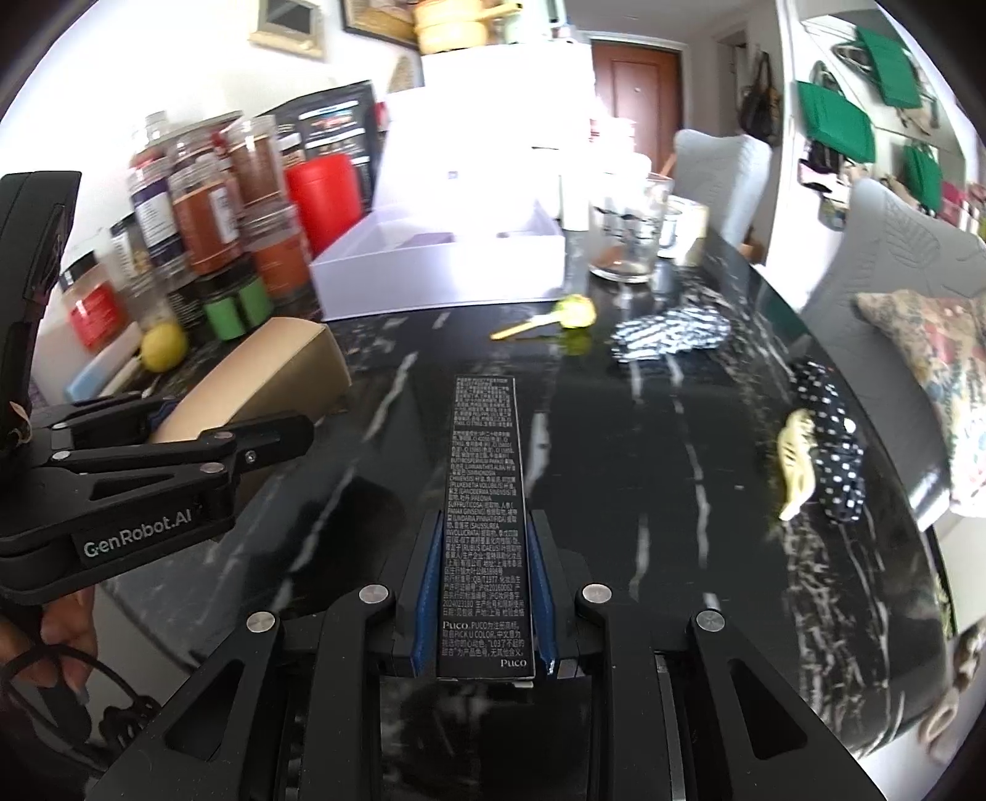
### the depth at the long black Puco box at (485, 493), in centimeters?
11.9cm

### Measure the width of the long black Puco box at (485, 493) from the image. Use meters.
0.025m

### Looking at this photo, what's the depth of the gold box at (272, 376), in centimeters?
13.3cm

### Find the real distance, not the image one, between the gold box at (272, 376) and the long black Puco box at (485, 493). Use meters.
0.095m

